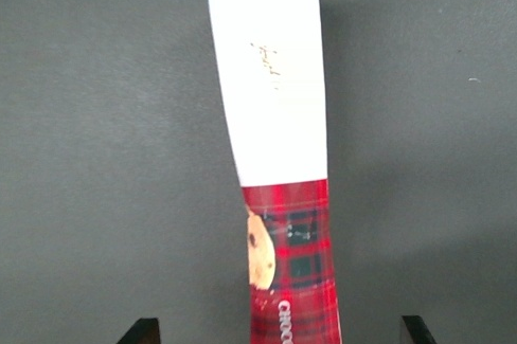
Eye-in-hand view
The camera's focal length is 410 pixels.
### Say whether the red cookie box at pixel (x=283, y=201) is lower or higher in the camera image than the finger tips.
Higher.

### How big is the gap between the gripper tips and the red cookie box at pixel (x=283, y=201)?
4.8 centimeters.

